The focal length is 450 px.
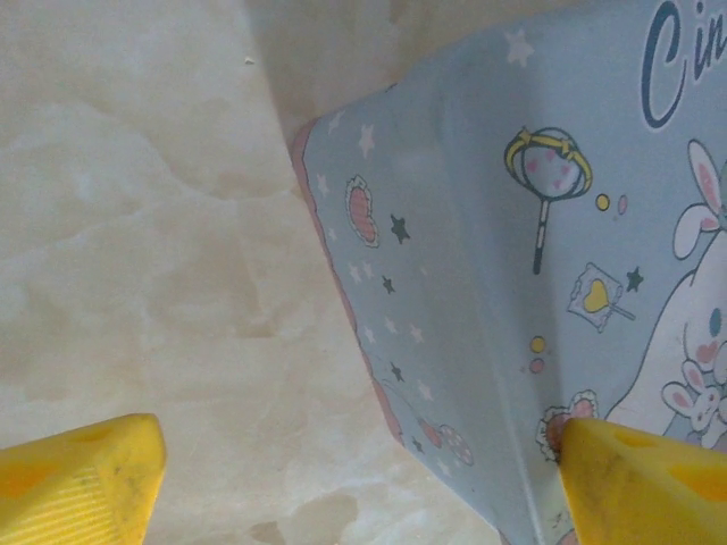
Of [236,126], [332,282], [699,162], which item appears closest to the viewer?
[699,162]

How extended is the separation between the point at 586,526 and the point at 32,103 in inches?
5.91

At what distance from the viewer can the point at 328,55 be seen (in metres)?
0.133

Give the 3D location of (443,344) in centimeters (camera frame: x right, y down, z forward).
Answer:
(1.8, 1.4, 9.4)

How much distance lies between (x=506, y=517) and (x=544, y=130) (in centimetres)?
8.0

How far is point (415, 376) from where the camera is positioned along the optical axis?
11.5 centimetres

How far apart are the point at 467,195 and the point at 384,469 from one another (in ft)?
0.423

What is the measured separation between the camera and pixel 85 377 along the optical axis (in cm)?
11.8

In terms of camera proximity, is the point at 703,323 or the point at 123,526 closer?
the point at 123,526

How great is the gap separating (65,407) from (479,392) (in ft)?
0.347

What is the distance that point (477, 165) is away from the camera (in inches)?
2.74

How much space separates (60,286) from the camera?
0.112 metres

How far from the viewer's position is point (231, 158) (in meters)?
0.126

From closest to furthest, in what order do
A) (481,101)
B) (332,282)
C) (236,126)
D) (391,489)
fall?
1. (481,101)
2. (236,126)
3. (332,282)
4. (391,489)

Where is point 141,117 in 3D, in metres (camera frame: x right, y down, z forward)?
(-0.055, -0.041, 0.114)

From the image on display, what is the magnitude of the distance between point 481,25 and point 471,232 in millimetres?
119

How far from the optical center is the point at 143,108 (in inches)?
4.50

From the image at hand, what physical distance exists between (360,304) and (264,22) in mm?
84

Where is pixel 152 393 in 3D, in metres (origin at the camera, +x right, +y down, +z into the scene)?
(-0.058, 0.033, 0.126)

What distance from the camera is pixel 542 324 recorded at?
0.082 metres

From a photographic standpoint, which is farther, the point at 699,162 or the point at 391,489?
the point at 391,489

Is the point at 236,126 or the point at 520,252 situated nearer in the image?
the point at 520,252

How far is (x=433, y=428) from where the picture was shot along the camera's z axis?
119 millimetres
